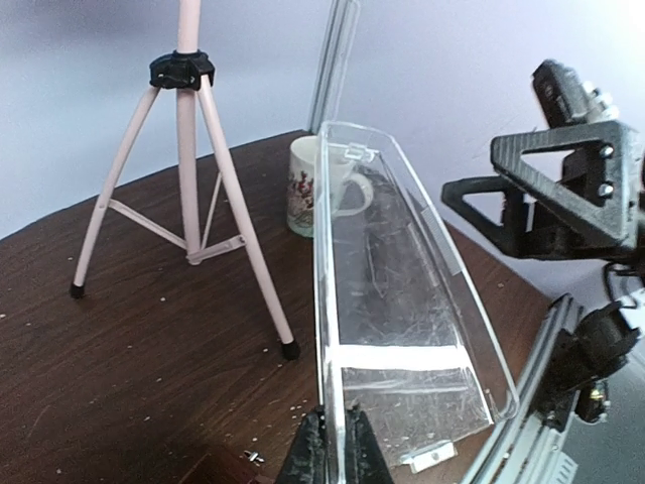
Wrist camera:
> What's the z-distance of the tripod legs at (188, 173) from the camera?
328mm
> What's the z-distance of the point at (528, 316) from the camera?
512mm
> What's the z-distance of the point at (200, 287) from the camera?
426mm
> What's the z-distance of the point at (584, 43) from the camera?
379mm
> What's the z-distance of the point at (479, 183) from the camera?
237mm
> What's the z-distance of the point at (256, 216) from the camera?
552mm
